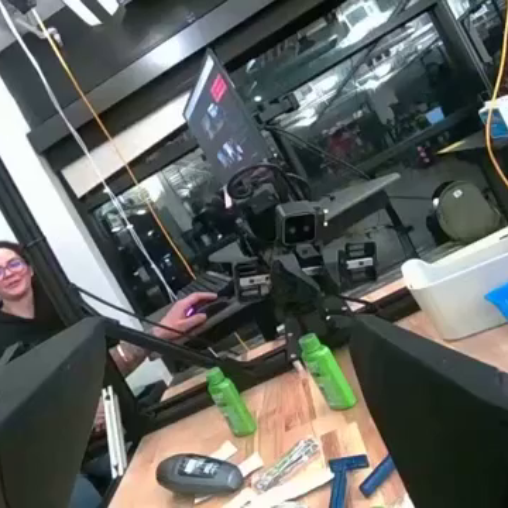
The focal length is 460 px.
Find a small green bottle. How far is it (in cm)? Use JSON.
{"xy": [222, 390], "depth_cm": 61.2}
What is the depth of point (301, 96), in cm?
359.7
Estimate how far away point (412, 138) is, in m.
3.521
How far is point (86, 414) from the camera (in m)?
0.093
